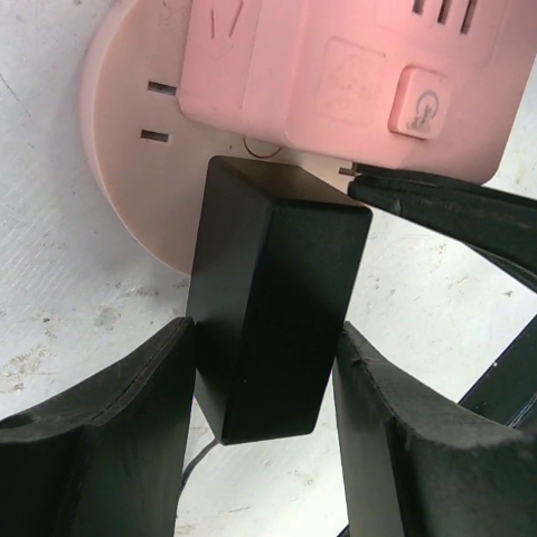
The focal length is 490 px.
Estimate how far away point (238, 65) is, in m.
0.097
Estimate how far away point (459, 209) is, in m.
0.090
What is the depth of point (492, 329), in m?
0.289
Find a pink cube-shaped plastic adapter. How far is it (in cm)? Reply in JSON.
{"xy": [376, 83], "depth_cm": 8.7}
